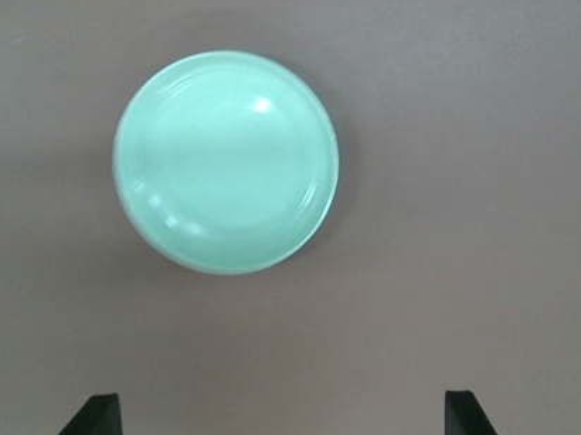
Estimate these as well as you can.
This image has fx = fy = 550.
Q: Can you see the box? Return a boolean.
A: false
